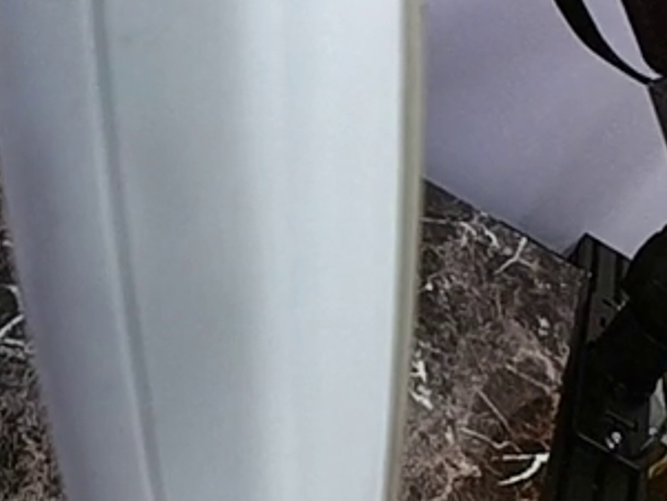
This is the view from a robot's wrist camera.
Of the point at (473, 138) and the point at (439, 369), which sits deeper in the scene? The point at (473, 138).
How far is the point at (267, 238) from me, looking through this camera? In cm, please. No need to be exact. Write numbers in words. Four centimetres.
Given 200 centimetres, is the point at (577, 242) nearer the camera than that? Yes.
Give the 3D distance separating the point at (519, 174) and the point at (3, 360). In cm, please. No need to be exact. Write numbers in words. Fifty-six centimetres.
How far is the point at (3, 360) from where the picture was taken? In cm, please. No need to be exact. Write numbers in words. Thirty-nine centimetres.
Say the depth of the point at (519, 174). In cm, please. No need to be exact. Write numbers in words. Seventy-eight centimetres.
